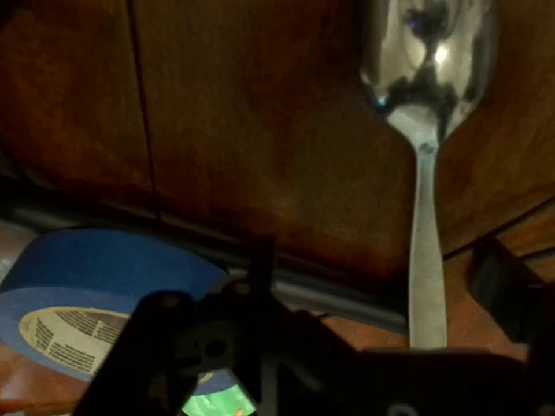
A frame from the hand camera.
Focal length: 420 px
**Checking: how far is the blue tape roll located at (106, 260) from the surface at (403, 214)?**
I'd say 119 millimeters.

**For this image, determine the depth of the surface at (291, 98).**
The camera is 148 millimeters from the surface at (291, 98).

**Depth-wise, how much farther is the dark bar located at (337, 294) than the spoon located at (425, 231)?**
Looks like 37 millimeters.

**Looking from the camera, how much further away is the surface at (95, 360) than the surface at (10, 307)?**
The surface at (95, 360) sits 51 millimeters further back.

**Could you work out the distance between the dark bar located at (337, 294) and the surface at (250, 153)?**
Roughly 79 millimeters in a straight line.

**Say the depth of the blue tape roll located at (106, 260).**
That's 159 millimeters.

